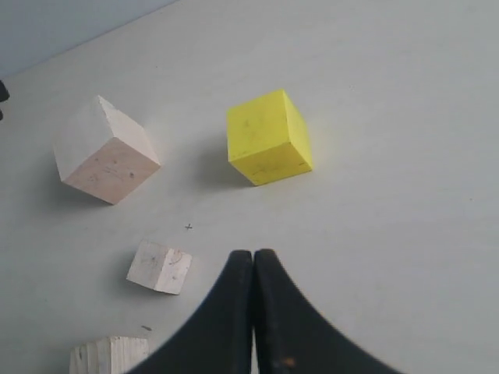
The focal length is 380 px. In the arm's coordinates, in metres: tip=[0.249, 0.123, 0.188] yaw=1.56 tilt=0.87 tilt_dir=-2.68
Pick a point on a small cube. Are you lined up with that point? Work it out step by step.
Small cube: at (160, 268)
Spot straight below the gripper: (375, 312)
Error right in the image ~ -0.182 m
Error up in the image ~ 0.037 m
Image right, in the arm's axes = (cos(yaw), sin(yaw)) = (cos(1.56), sin(1.56)) = (0.011, 1.000)
Image up, in the arm's axes = (-sin(yaw), cos(yaw)) = (-1.000, 0.011)
Move = error right * image right + error up * image up = -0.182 * (0.011, 1.000) + 0.037 * (-1.000, 0.011) = (-0.039, -0.182) m
Target = tip + move = (0.249, 0.123) + (-0.039, -0.182) = (0.210, -0.059) m
Length of the move = sqrt((-0.039)**2 + (-0.182)**2) = 0.186 m
Lined up (within 0.02 m)? 0.186 >= 0.02, so no
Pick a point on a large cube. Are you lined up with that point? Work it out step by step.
Large cube: at (104, 153)
Spot straight below the gripper: (375, 312)
Error right in the image ~ -0.255 m
Error up in the image ~ 0.159 m
Image right, in the arm's axes = (cos(yaw), sin(yaw)) = (cos(1.56), sin(1.56)) = (0.011, 1.000)
Image up, in the arm's axes = (-sin(yaw), cos(yaw)) = (-1.000, 0.011)
Move = error right * image right + error up * image up = -0.255 * (0.011, 1.000) + 0.159 * (-1.000, 0.011) = (-0.162, -0.253) m
Target = tip + move = (0.249, 0.123) + (-0.162, -0.253) = (0.087, -0.130) m
Length of the move = sqrt((-0.162)**2 + (-0.253)**2) = 0.300 m
Lined up (within 0.02 m)? 0.300 >= 0.02, so no
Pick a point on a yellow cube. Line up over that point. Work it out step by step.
Yellow cube: at (267, 135)
Spot straight below the gripper: (375, 312)
Error right in the image ~ -0.067 m
Error up in the image ~ 0.143 m
Image right, in the arm's axes = (cos(yaw), sin(yaw)) = (cos(1.56), sin(1.56)) = (0.011, 1.000)
Image up, in the arm's axes = (-sin(yaw), cos(yaw)) = (-1.000, 0.011)
Move = error right * image right + error up * image up = -0.067 * (0.011, 1.000) + 0.143 * (-1.000, 0.011) = (-0.144, -0.065) m
Target = tip + move = (0.249, 0.123) + (-0.144, -0.065) = (0.105, 0.058) m
Length of the move = sqrt((-0.144)**2 + (-0.065)**2) = 0.158 m
Already lined up (within 0.02 m)? 0.158 >= 0.02, so no
